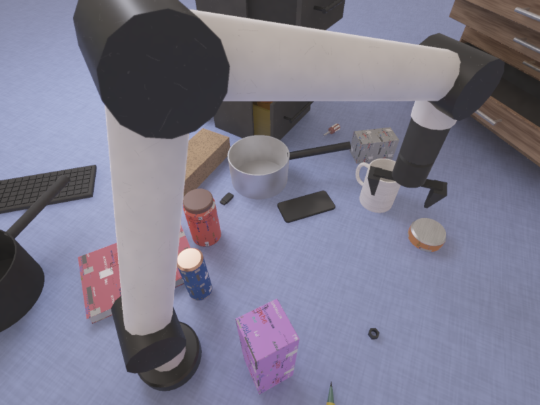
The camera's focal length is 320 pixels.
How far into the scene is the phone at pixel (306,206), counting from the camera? around 0.876m
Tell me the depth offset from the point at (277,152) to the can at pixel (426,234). around -0.181m
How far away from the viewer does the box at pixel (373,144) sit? around 0.954m
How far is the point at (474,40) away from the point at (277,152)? around 0.858m
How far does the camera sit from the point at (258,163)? around 1.001m
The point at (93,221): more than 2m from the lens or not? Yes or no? no
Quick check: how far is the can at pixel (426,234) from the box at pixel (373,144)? around 0.311m
